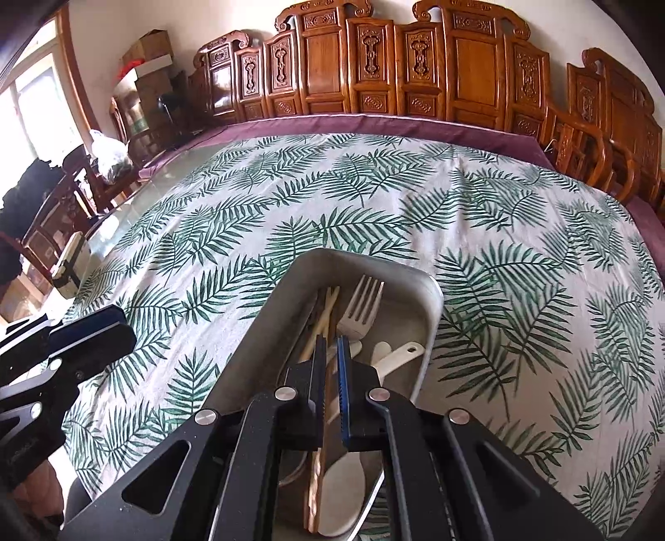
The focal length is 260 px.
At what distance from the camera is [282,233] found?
317mm

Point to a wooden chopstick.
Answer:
(328, 399)

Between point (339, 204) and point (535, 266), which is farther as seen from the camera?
point (339, 204)

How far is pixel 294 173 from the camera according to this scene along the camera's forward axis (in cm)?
42.5

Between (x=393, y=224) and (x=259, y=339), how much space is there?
20.8 cm

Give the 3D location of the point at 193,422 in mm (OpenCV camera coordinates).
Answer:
(-42, 44, 62)

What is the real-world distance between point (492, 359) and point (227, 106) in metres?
1.751

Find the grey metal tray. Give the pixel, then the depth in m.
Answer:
(258, 333), 0.184 m

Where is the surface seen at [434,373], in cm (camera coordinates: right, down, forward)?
(8.4, 7.5, 18.7)

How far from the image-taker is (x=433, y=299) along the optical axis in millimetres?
180

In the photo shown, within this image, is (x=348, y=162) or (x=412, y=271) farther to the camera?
(x=348, y=162)

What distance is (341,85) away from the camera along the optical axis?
95.1 cm

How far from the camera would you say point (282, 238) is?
313 mm

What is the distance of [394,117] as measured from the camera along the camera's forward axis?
890mm

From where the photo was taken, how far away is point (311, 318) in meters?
0.234

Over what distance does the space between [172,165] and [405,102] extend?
38.06 inches

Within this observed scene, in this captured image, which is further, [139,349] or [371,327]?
[139,349]

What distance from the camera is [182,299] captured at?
27.7 centimetres

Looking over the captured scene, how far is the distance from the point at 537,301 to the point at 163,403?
0.397 metres
